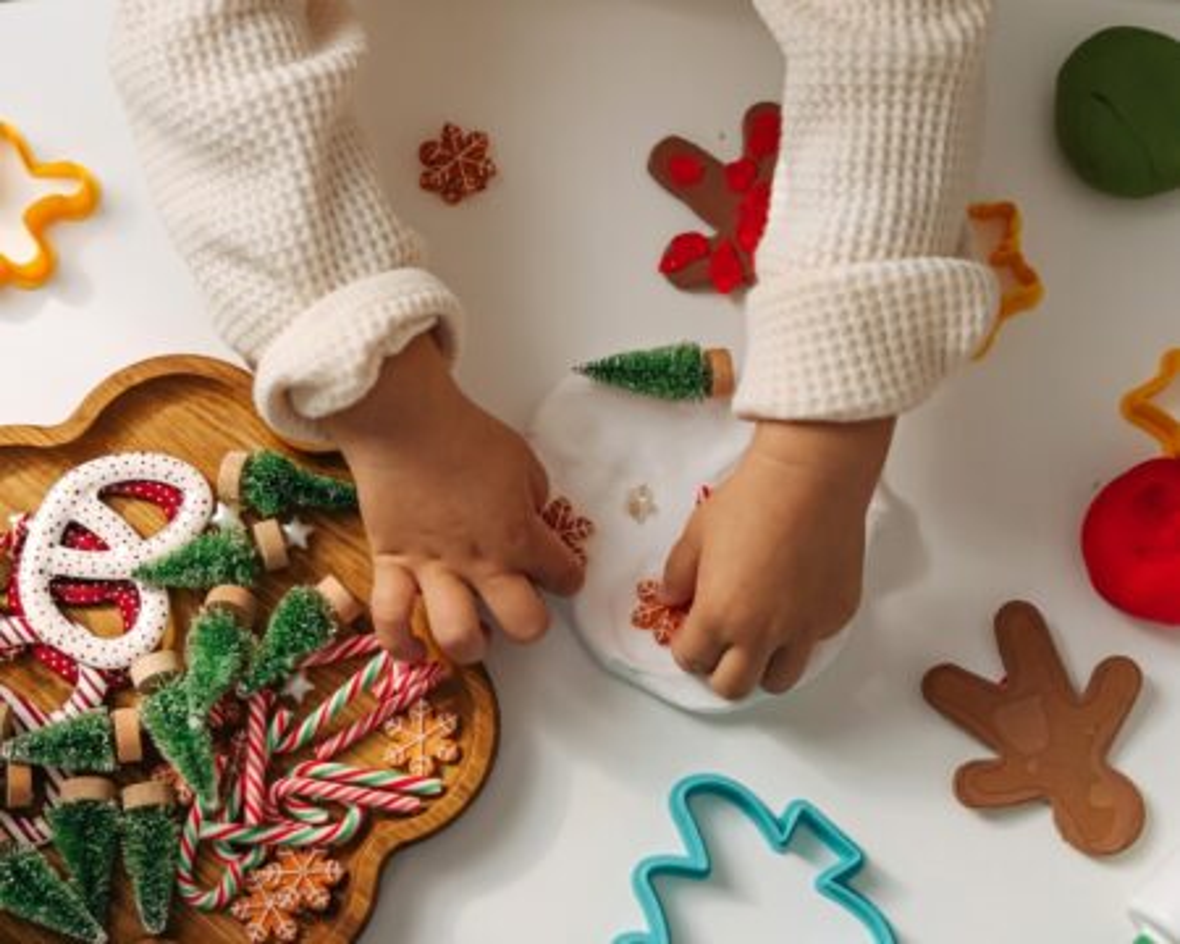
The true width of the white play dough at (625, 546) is 4 inches.
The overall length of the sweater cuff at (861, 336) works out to 3 inches.
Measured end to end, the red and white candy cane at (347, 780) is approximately 2 inches.
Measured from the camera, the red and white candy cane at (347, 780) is 27 inches away.
